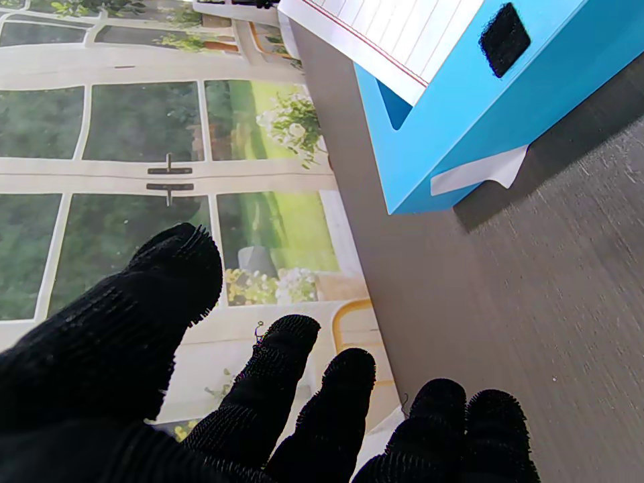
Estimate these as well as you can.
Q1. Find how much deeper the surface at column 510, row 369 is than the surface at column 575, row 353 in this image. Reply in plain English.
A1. 5.0 cm more distance.

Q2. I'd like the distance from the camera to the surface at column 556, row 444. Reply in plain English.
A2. Roughly 24.0 cm.

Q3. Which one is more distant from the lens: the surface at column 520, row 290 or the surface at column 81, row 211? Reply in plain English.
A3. I'd go with the surface at column 81, row 211.

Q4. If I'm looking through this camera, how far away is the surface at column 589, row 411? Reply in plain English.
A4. 21.8 cm from the camera.

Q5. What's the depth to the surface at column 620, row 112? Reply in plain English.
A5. It's 19.4 cm away.

